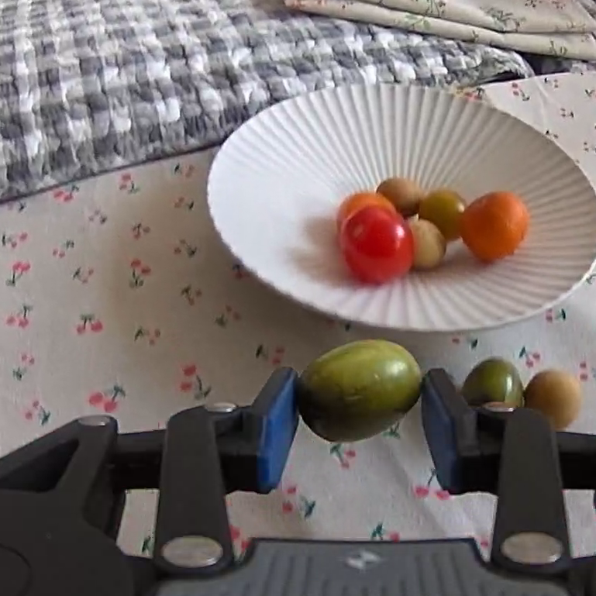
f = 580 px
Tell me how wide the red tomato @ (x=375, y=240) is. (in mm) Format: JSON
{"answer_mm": 35}
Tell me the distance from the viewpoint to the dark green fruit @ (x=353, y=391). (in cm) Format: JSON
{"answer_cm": 13.7}
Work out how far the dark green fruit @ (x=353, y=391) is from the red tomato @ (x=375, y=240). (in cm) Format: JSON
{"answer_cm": 13.6}
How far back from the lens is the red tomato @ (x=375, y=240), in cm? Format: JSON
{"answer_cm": 26.7}
